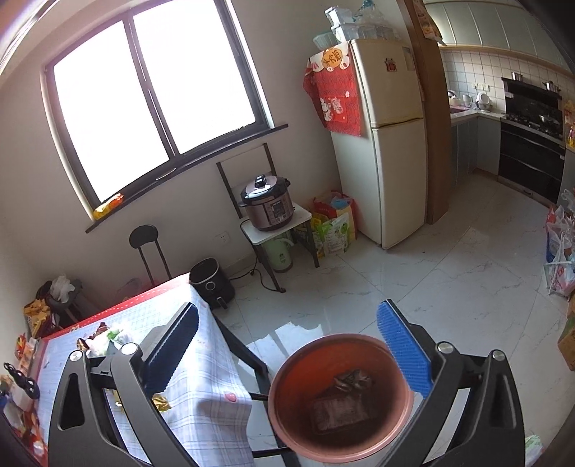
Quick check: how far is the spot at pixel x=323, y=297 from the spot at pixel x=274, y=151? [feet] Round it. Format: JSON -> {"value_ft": 3}
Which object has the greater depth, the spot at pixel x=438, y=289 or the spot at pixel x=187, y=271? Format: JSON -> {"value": "spot at pixel x=187, y=271"}
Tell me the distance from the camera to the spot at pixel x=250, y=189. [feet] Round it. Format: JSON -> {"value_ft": 4}
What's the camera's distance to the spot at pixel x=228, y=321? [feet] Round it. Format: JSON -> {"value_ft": 5}
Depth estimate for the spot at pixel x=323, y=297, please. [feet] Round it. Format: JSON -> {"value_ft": 4}
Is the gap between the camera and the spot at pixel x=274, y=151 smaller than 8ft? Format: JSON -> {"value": true}
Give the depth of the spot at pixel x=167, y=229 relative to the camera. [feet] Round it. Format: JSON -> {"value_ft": 4}
